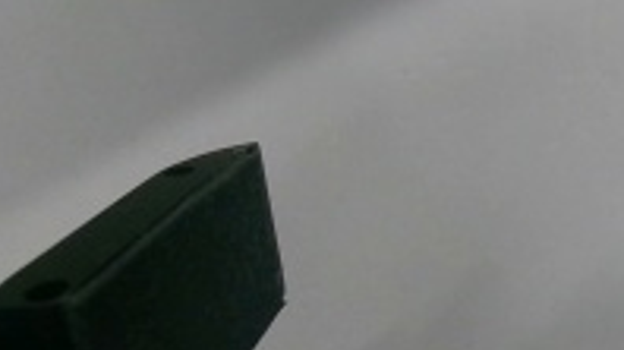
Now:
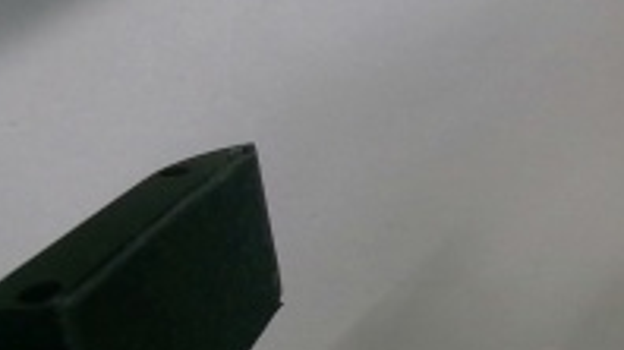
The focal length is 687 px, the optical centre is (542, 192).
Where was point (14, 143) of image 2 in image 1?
[408, 84]
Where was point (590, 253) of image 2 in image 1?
out of view
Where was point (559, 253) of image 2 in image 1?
out of view
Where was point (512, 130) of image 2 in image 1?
out of view
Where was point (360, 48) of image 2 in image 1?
out of view
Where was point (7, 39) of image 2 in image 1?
out of view
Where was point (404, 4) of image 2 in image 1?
out of view
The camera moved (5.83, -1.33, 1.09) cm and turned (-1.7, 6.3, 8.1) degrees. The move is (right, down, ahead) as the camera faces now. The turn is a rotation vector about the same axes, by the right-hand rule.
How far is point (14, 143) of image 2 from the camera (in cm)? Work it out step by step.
Same point in image 1: (408, 84)
Lens distortion: too large to triangulate
Depth ≈ 14.0 cm
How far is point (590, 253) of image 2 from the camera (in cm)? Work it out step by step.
Same point in image 1: out of view, so can't triangulate
Depth ≈ 13.5 cm
